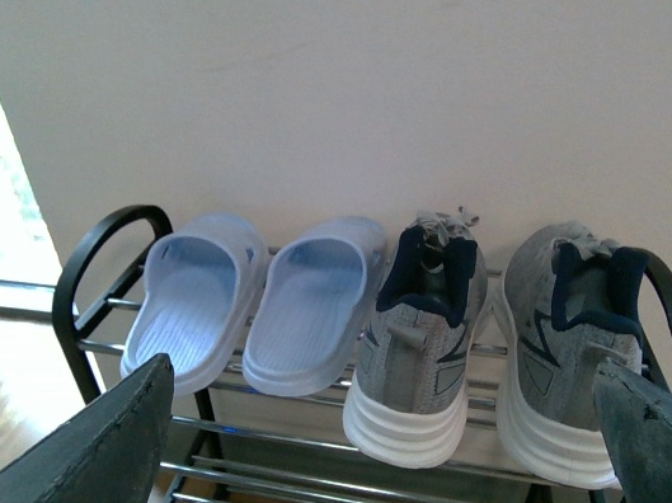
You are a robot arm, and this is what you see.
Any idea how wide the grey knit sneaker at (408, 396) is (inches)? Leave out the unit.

2.4

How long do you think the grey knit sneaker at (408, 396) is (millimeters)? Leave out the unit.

196

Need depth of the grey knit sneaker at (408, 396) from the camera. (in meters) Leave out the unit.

0.304

